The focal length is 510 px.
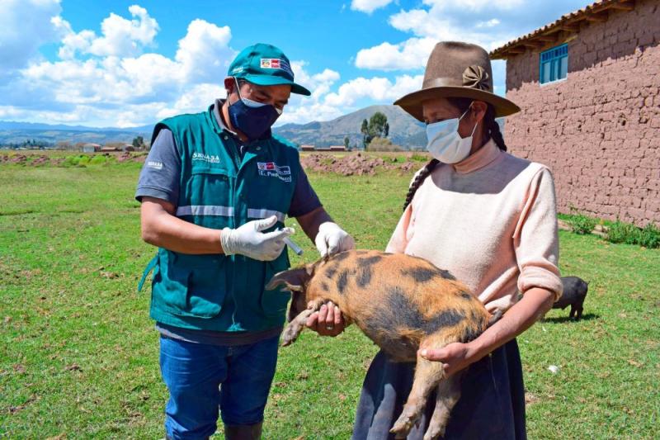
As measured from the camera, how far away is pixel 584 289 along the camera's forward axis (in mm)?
6539

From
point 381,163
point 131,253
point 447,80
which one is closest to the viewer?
point 447,80

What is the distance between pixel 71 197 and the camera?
62.6ft

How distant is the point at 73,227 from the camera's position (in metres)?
13.0

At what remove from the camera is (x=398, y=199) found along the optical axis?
59.6 ft

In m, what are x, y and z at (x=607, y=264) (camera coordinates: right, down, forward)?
(5.32, 0.85, 9.68)

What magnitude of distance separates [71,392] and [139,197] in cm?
321

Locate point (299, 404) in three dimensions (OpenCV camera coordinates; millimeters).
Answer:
(-274, 1673, 4594)

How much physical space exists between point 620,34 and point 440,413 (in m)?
12.8

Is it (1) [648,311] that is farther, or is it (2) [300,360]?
(1) [648,311]

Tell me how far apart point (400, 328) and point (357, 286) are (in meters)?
0.32

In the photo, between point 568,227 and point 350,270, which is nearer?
point 350,270

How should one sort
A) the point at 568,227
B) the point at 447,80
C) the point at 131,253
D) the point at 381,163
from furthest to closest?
the point at 381,163 > the point at 568,227 > the point at 131,253 > the point at 447,80

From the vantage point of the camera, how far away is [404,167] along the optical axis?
82.3 feet

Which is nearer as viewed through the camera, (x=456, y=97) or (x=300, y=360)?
(x=456, y=97)

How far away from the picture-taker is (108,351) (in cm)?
569

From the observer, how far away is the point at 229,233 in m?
2.41

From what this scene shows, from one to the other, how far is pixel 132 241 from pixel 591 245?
10334mm

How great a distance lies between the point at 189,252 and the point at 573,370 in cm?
450

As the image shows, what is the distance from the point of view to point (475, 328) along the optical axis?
196 centimetres

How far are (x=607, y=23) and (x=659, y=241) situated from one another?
17.7 ft

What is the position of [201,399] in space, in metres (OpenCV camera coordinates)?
(-0.66, 0.92, 2.61)

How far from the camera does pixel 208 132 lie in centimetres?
266
